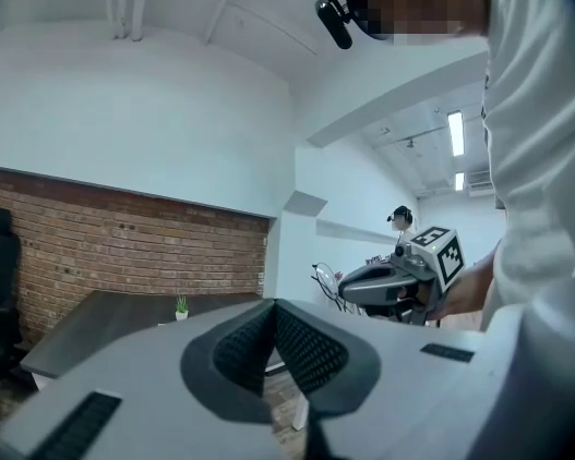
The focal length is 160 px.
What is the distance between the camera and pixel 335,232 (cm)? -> 201.5 cm
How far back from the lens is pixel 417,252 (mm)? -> 225 mm
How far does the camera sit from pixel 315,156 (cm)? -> 138.5 cm
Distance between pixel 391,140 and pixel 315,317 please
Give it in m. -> 3.266 m
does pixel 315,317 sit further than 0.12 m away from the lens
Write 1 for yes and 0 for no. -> 0
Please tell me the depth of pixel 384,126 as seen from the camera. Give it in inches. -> 82.5 in
